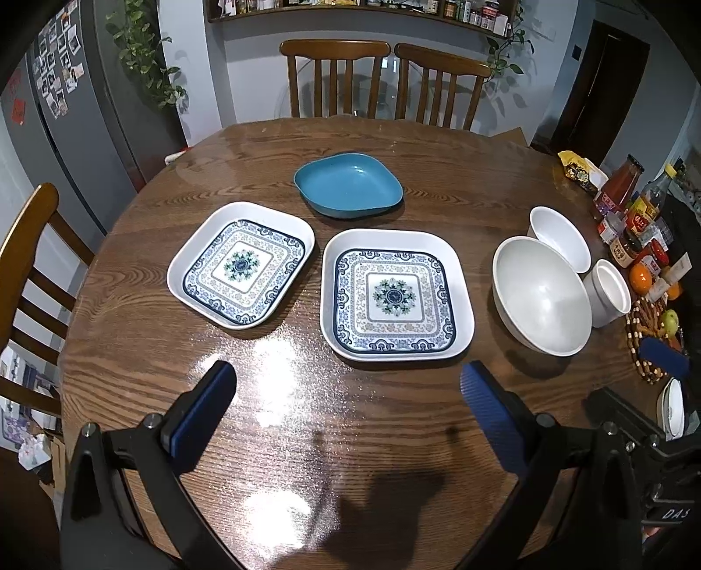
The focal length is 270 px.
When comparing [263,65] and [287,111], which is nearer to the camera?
[263,65]

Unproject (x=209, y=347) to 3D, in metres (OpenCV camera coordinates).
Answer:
(-0.135, 0.059, 0.225)

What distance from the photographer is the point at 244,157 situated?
1.298ft

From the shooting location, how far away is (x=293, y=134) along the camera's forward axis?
0.439 m

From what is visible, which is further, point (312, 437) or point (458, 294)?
point (458, 294)

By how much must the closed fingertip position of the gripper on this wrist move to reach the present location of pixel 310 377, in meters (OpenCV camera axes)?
(-0.035, 0.043, 0.089)

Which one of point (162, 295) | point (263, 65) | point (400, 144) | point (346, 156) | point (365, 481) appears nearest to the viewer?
point (365, 481)

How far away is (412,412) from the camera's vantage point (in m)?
0.207

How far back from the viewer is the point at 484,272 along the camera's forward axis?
290 millimetres

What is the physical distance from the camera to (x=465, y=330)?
24.1cm

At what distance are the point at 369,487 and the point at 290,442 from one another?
2.93 inches

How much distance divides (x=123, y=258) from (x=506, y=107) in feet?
5.474

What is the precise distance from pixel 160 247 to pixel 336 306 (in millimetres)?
250

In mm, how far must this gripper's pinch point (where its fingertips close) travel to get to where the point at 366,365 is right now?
104

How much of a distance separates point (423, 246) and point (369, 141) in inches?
10.25

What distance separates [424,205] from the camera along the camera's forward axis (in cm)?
34.3

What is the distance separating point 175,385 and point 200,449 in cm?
17.9

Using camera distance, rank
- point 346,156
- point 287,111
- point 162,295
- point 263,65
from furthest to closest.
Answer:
point 287,111
point 263,65
point 346,156
point 162,295

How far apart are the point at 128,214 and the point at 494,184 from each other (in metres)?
0.629

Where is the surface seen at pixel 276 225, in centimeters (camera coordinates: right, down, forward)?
(-8.9, -7.2, 30.3)

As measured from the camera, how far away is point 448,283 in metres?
0.276

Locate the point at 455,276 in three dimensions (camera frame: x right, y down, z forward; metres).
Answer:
(0.113, -0.011, 0.277)

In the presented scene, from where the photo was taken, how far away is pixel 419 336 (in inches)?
9.55

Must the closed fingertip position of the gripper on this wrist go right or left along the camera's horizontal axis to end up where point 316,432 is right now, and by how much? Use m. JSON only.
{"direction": "left", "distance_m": 0.028}

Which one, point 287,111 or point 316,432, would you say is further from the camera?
point 287,111

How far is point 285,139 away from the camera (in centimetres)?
42.7

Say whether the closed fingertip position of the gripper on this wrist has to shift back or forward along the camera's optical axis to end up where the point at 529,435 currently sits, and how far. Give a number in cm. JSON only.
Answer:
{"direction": "back", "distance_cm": 7.3}
